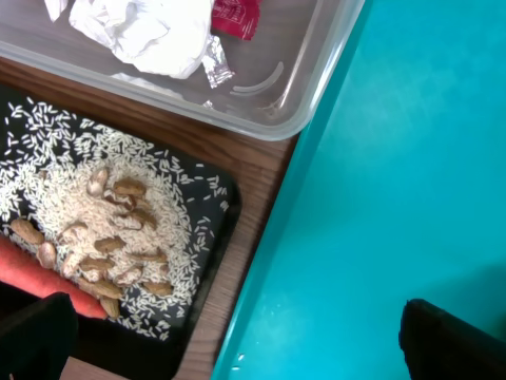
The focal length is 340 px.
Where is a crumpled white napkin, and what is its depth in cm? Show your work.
Position in the image: (149, 31)
Opposite edges: (93, 39), (208, 39)
Span in the image = 208 - 93 = 115 px
Physical span: about 7.3 cm
Distance from the camera = focal length * physical span / span in the image = 340 * 7.3 / 115 = 21.6 cm
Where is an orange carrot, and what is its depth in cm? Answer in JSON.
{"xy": [17, 268], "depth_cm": 28.2}
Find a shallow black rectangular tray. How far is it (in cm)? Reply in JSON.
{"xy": [216, 201], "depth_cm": 27.2}
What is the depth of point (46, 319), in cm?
8.2
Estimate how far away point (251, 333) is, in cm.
29.7
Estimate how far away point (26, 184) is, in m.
0.28
